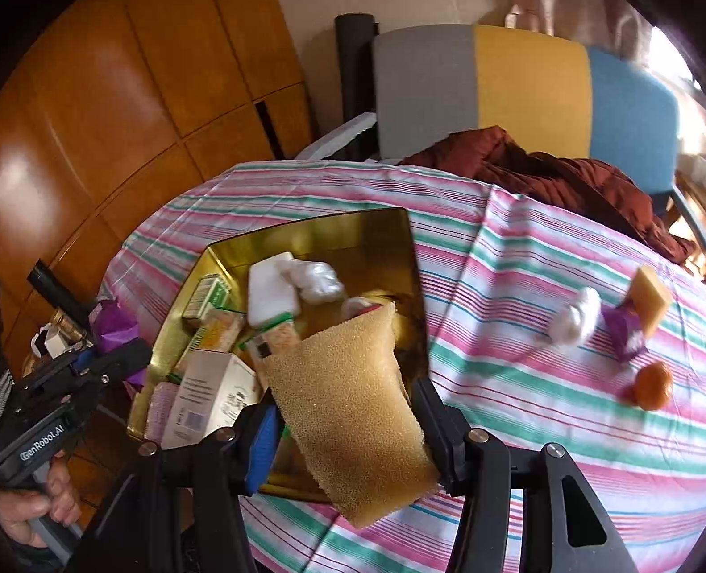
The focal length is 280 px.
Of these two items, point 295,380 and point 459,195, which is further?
point 459,195

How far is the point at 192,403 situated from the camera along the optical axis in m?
0.18

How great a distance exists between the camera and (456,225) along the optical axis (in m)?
0.33

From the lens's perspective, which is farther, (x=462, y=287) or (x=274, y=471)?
(x=462, y=287)

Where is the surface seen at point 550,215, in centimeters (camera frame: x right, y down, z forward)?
(29.2, -11.2, 32.1)

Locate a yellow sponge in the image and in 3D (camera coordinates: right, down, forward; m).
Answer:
(351,415), at (0.000, 0.042, 0.082)

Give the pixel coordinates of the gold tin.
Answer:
(407, 248)

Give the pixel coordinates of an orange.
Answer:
(653,385)

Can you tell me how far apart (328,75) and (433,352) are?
1.43 m

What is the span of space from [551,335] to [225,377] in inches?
11.06

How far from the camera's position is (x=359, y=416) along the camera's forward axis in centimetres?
8.2

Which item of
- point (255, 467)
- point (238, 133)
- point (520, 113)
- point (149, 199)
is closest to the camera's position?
point (255, 467)

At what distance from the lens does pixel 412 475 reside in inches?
2.75

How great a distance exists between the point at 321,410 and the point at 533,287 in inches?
10.38

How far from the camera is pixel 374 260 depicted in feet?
1.05

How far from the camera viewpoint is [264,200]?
510 millimetres

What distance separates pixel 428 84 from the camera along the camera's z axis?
0.72 m

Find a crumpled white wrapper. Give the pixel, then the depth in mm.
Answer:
(315,278), 278 mm

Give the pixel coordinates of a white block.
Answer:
(269,290)

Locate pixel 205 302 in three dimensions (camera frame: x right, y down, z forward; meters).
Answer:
(-0.178, 0.017, 0.299)

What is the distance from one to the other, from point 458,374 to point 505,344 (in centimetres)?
5.2

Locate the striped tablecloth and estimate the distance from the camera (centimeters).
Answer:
(530,398), 17.8 centimeters

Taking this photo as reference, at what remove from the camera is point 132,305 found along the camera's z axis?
0.40m
